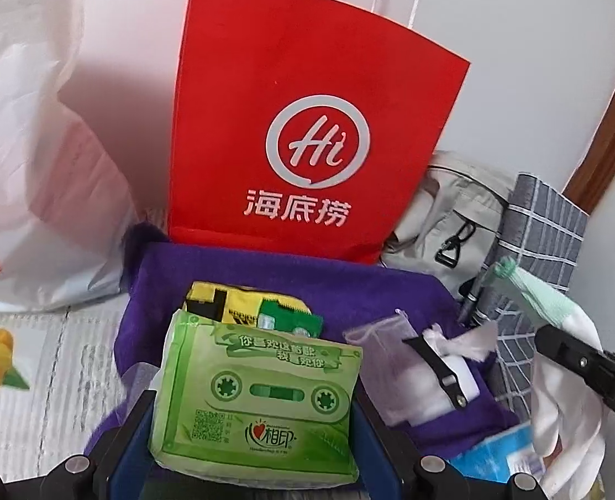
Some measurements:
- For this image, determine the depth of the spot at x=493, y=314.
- About 37.1 cm from the camera.
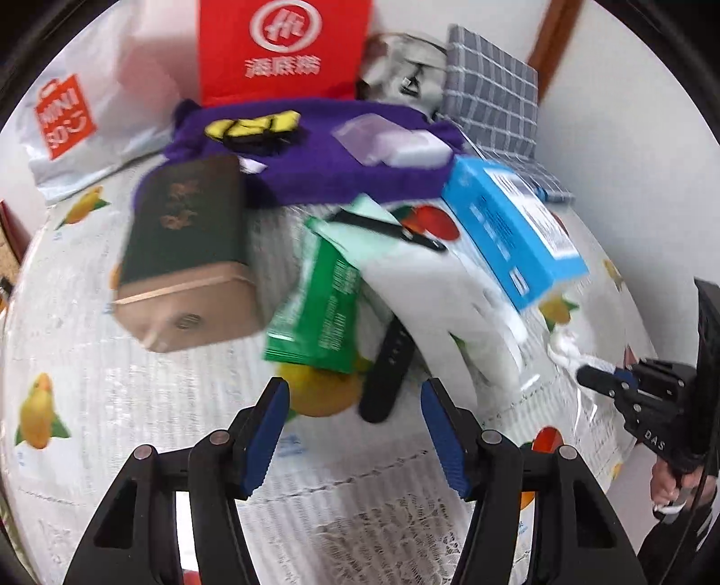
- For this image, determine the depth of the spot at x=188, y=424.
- About 13.3 cm from the camera.
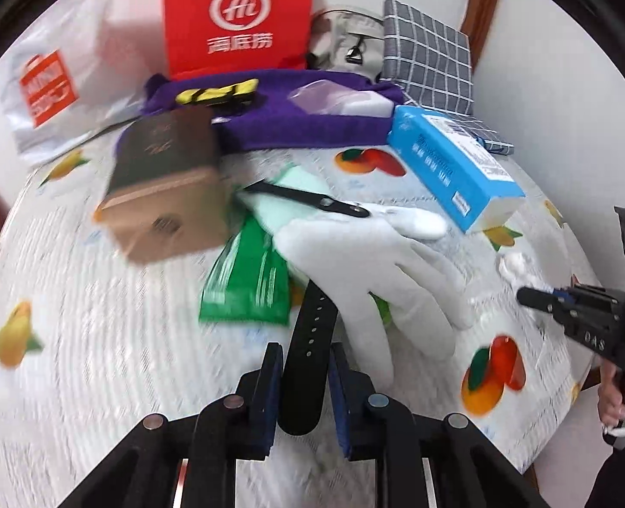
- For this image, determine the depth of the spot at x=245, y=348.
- About 14.2 cm from the camera.
